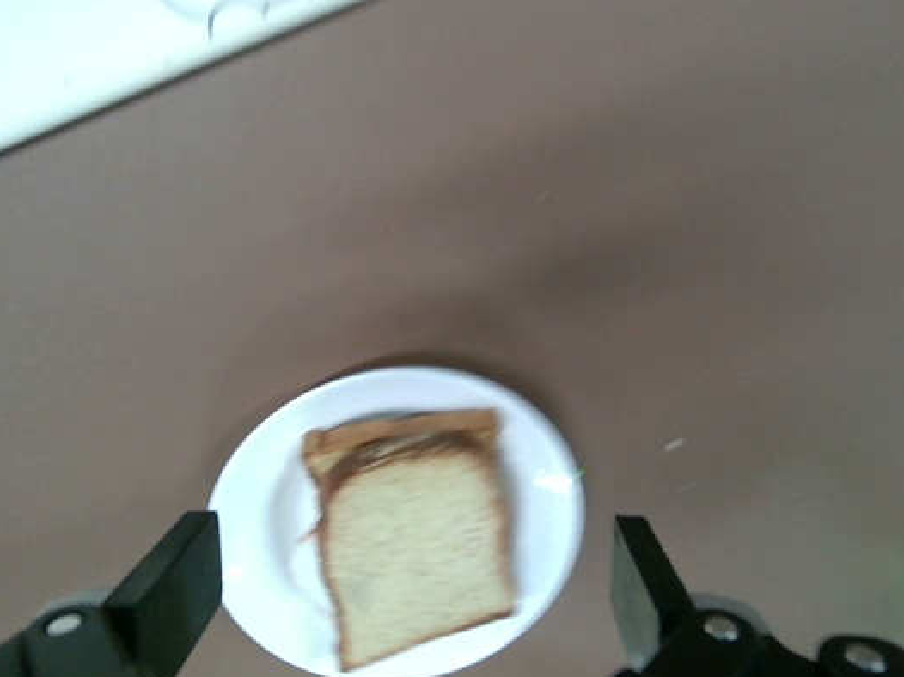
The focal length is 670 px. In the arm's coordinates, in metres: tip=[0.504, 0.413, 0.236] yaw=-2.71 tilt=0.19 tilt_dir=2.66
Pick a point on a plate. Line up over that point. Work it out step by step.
Plate: pixel (547, 478)
Where the gripper would land: (397, 287)
Gap right in the picture ≈ 0.088 m
Gap up in the picture ≈ -0.120 m
Picture right, in the arm's axes = (cos(yaw), sin(yaw)) = (cos(-2.71), sin(-2.71)) = (-0.908, -0.418)
Picture up, in the arm's axes = (-sin(yaw), cos(yaw)) = (0.418, -0.908)
Move = gap right × picture right + gap up × picture up = 0.088 × (-0.908, -0.418) + (-0.120) × (0.418, -0.908) = (-0.130, 0.072) m
Goal = tip + move = (0.504, 0.413) + (-0.130, 0.072) = (0.374, 0.485) m
Distance to move = √((-0.130)² + 0.072²) = 0.149 m
Lined up before the move (within 0.02 m)? 0.149 ≥ 0.02, so no
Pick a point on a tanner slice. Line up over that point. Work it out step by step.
Tanner slice: pixel (403, 439)
Where the gripper would land: (397, 287)
Gap right in the picture ≈ 0.000 m
Gap up in the picture ≈ -0.075 m
Picture right, in the arm's axes = (cos(yaw), sin(yaw)) = (cos(-2.71), sin(-2.71)) = (-0.908, -0.418)
Picture up, in the arm's axes = (-sin(yaw), cos(yaw)) = (0.418, -0.908)
Move = gap right × picture right + gap up × picture up = 0.000 × (-0.908, -0.418) + (-0.075) × (0.418, -0.908) = (-0.031, 0.068) m
Goal = tip + move = (0.504, 0.413) + (-0.031, 0.068) = (0.473, 0.481) m
Distance to move = √((-0.031)² + 0.068²) = 0.075 m
Lined up before the move (within 0.02 m)? 0.075 ≥ 0.02, so no
